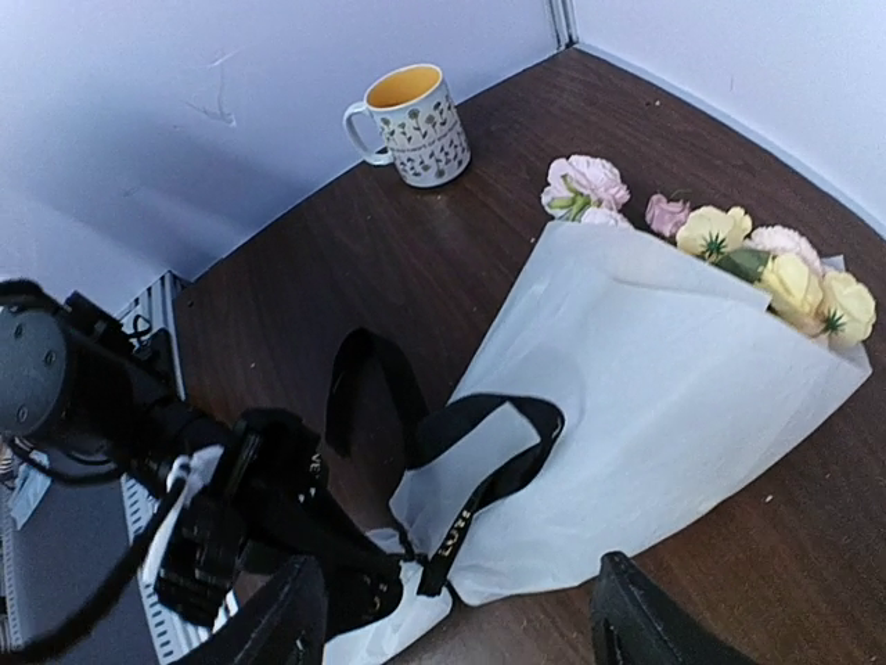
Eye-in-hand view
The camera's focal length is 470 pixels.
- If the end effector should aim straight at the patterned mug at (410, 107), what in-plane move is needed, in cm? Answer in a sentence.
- To aim the arm at the patterned mug at (410, 107), jog it 4.2 centimeters to the left and 11.6 centimeters up.
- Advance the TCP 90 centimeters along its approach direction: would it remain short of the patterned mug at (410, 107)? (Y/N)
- N
